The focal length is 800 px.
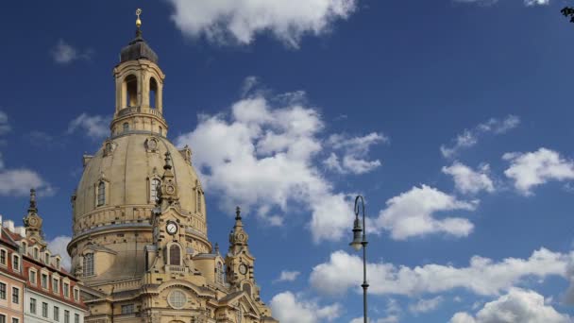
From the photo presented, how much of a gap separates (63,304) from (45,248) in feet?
20.5

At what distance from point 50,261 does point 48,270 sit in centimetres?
612

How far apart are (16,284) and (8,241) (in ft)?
11.9

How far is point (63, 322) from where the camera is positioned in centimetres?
6247

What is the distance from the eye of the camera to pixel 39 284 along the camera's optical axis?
59375 millimetres

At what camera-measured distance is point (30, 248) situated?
62844 mm

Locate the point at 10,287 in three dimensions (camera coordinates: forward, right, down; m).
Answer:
(55.22, -19.03, 8.68)

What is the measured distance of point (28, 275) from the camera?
5822 centimetres

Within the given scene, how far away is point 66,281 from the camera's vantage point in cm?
6388

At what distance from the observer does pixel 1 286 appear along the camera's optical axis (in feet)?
178

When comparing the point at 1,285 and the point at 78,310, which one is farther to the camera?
the point at 78,310

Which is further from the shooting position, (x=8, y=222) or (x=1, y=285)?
(x=8, y=222)

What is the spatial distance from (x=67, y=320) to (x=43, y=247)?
698 cm

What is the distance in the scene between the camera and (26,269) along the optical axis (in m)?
58.2

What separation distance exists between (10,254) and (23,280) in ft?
7.05

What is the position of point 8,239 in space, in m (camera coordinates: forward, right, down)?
(58.81, -20.47, 5.72)

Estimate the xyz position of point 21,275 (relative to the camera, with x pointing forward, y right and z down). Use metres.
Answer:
(56.62, -18.78, 8.04)

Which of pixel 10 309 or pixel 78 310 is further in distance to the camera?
pixel 78 310

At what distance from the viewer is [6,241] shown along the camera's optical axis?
56.2m

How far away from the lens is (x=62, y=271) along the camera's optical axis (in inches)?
2586

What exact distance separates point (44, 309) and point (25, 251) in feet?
15.1
